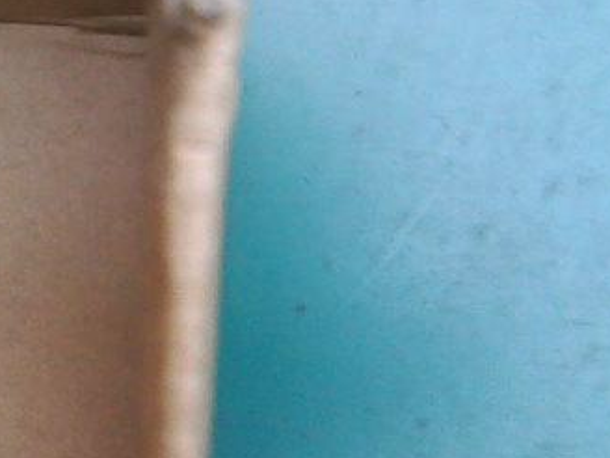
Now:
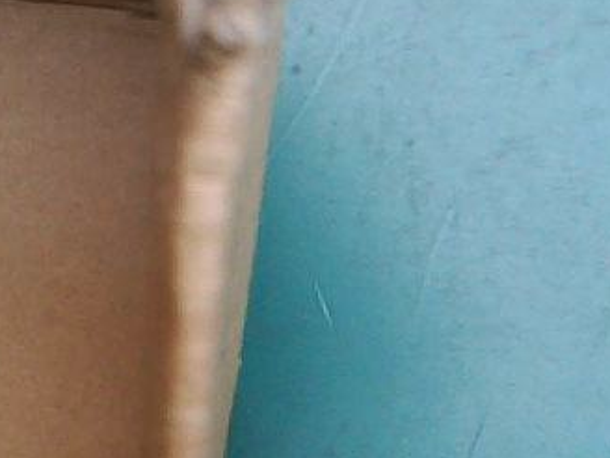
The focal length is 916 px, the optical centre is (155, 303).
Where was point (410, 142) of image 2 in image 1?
[418, 421]
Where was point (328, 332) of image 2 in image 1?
out of view
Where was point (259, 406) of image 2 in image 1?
out of view
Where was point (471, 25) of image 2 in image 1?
[519, 292]
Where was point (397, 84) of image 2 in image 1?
[413, 348]
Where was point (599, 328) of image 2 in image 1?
out of view
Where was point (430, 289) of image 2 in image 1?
out of view
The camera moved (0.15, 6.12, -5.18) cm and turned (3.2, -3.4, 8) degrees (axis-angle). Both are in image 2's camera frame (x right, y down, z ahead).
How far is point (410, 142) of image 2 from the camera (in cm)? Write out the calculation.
In image 1: (418, 421)
Lens distortion: small
Without the rotation = (418, 421) rotated by (-3.2, 3.4, -8) degrees = (498, 433)
Shift in y = 433 - 142 = 291 px
Pixels from centre = 433 - 303 = 130 px
Depth = (focal length · move down - pixels from centre · move ahead) / shift = (916 · 6.12 - 130 · (-5.18)) / 291 = (5605.92 - (-673.4)) / 291 = 6279.32 / 291 = 21.6 cm
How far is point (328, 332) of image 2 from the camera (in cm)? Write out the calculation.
In image 1: out of view, so can't triangulate
Depth ≈ 22.5 cm
